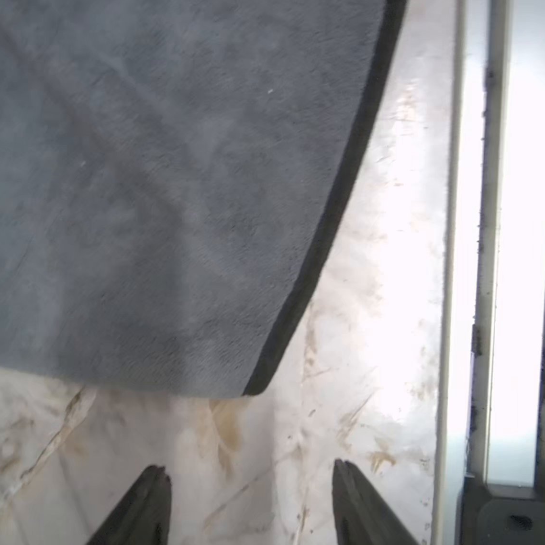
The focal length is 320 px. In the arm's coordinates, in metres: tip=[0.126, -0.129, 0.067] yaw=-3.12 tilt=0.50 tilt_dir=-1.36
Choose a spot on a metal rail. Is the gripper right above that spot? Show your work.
Metal rail: pixel (519, 247)
Where the gripper would land: (265, 412)
Offset right in the picture ≈ 0.113 m
Offset up in the picture ≈ 0.071 m
Picture right, in the arm's axes = (cos(yaw), sin(yaw)) = (cos(-3.12), sin(-3.12)) = (-1.000, -0.022)
Picture up, in the arm's axes = (-sin(yaw), cos(yaw)) = (0.022, -1.000)
Move = offset right × picture right + offset up × picture up = 0.113 × (-1.000, -0.022) + 0.071 × (0.022, -1.000) = (-0.111, -0.073) m
Goal = tip + move = (0.126, -0.129) + (-0.111, -0.073) = (0.015, -0.202) m
Distance to move = √((-0.111)² + (-0.073)²) = 0.133 m
Lined up (within 0.02 m)? 0.133 ≥ 0.02, so no
